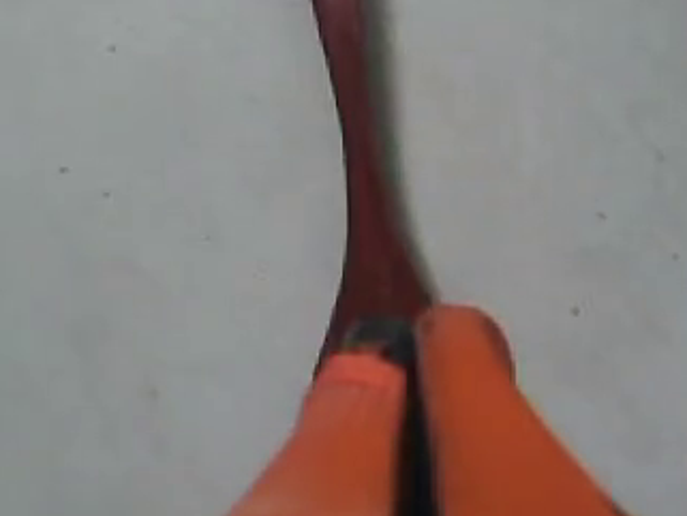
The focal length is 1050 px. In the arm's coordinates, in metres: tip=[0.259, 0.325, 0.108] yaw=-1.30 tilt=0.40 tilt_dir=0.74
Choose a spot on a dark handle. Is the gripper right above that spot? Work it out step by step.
Dark handle: pixel (379, 281)
Spot straight below the gripper: (498, 266)
Gap right in the image ≈ -0.026 m
Gap up in the image ≈ -0.004 m
Image right, in the arm's axes = (cos(yaw), sin(yaw)) = (cos(-1.30), sin(-1.30)) = (0.267, -0.964)
Image up, in the arm's axes = (-sin(yaw), cos(yaw)) = (0.964, 0.267)
Move = gap right · image right + gap up · image up = -0.026 · (0.267, -0.964) + (-0.004) · (0.964, 0.267) = (-0.011, 0.024) m
New position = tip + move = (0.259, 0.325) + (-0.011, 0.024) = (0.248, 0.349) m
Distance to move = √((-0.011)² + 0.024²) = 0.026 m
Lined up (within 0.02 m)? 0.026 ≥ 0.02, so no
